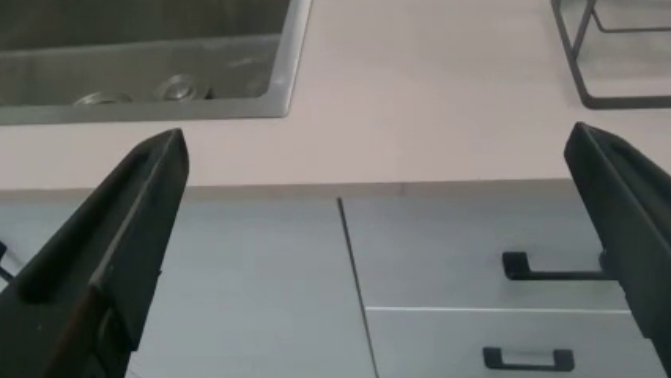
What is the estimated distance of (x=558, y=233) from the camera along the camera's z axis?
0.387 m

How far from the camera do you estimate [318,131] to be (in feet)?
1.120

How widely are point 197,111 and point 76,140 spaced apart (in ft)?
0.294

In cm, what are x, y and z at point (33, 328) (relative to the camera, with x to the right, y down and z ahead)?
(-4.3, 2.0, 7.3)

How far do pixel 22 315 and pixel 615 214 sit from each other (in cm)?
10.8

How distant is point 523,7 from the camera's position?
1.320 feet

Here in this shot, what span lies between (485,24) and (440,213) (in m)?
0.155

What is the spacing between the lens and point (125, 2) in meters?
0.695

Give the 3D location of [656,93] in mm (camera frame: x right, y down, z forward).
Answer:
(212, -63, 330)

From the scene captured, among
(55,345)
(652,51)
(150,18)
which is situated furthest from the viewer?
(150,18)

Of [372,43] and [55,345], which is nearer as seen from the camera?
[55,345]

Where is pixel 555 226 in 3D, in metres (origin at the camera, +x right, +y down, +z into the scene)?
(0.163, 0.028, 0.378)

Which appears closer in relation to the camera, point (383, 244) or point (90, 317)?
point (90, 317)

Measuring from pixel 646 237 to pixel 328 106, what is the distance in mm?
278

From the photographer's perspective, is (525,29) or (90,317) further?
(525,29)

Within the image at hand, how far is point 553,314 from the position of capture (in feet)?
1.695

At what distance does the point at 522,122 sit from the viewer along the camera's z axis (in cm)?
32.7

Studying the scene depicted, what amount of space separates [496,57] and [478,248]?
0.150m

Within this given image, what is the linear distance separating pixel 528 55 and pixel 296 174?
192 millimetres

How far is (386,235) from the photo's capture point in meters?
0.396

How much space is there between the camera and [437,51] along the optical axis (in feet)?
1.243

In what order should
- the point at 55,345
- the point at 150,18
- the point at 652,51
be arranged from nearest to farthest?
the point at 55,345 → the point at 652,51 → the point at 150,18

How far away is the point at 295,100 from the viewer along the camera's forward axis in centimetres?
36.3
